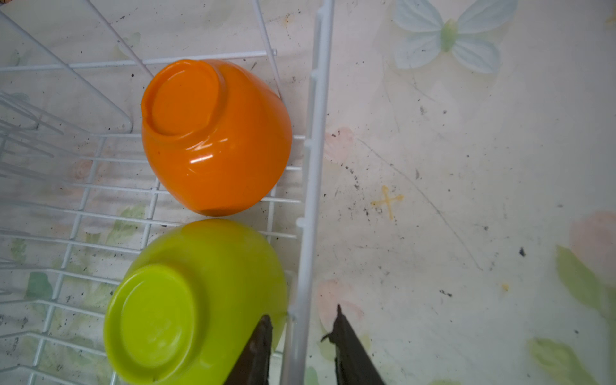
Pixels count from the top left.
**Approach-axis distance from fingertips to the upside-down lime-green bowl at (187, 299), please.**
The gripper's remaining advance to be level with the upside-down lime-green bowl is 1.4 centimetres.

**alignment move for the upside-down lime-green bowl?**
To aim the arm at the upside-down lime-green bowl, jog it 5.5 centimetres left and 0.1 centimetres up.

